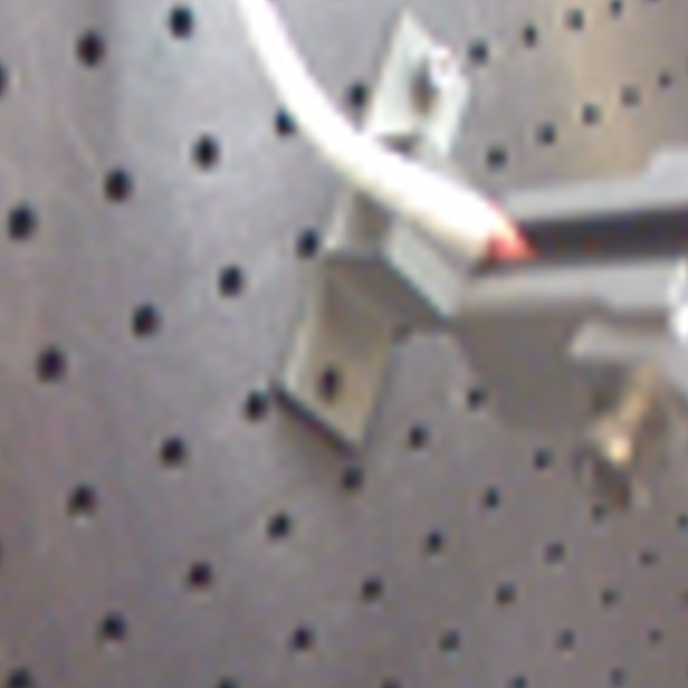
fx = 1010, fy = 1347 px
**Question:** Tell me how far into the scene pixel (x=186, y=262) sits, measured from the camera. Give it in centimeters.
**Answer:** Somewhere near 23.4 centimeters.

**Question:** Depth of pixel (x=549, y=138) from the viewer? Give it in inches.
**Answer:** Roughly 12.5 inches from the viewpoint.

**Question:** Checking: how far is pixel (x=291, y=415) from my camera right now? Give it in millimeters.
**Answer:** It's about 254 millimeters away.

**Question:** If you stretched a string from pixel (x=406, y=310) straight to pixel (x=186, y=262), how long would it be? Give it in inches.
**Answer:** Estimated: 2.3 inches.

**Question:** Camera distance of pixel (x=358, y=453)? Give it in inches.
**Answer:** 10.5 inches.

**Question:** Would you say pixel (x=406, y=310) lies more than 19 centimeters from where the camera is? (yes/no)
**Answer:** Yes

